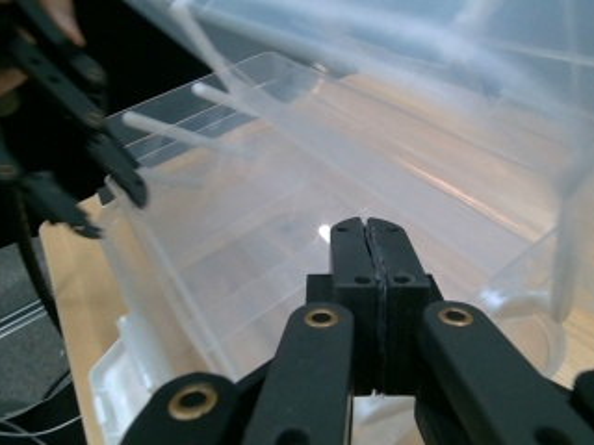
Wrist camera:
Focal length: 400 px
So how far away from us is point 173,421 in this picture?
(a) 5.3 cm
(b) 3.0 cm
a
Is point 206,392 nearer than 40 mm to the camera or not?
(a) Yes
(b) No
b
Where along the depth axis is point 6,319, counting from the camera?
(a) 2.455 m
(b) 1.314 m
b
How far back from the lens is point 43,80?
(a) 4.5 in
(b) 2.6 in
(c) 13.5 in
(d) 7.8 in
d
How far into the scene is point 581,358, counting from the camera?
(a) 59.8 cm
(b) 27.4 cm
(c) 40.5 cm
b
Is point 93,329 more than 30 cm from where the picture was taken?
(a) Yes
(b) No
a
